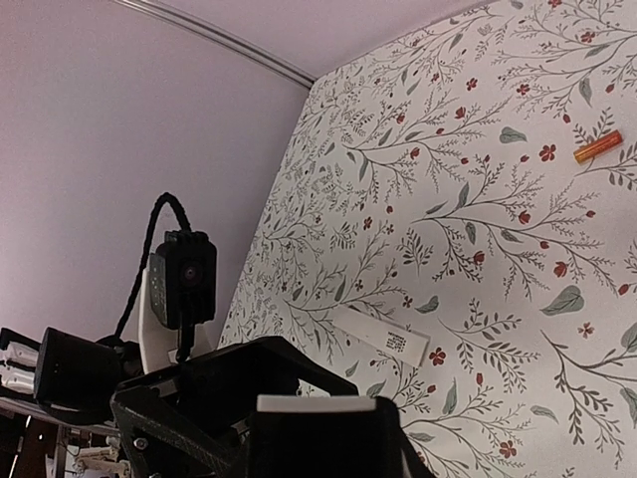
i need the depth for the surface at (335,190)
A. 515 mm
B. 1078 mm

A

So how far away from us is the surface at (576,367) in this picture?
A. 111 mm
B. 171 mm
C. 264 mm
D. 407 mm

B

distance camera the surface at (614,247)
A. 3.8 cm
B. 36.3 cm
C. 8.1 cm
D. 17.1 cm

D

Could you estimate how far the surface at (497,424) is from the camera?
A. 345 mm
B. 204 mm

B

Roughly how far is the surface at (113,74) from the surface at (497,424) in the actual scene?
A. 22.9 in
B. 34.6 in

B

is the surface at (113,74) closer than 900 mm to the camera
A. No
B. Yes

B

